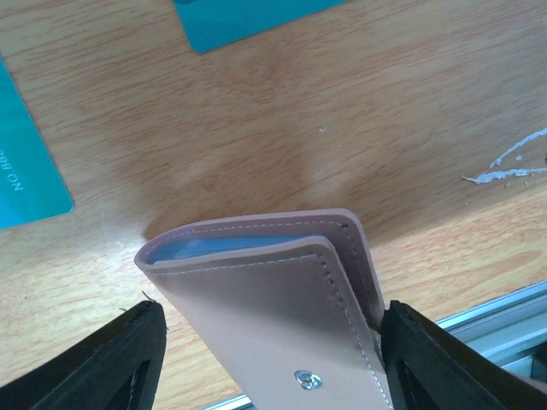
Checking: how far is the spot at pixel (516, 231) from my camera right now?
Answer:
15.7 cm
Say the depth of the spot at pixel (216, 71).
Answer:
10.3 cm
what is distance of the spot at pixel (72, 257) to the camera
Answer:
11.8 cm
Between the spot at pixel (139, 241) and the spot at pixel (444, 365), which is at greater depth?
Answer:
The spot at pixel (139, 241)
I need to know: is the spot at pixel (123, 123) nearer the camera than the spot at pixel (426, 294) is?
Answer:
Yes
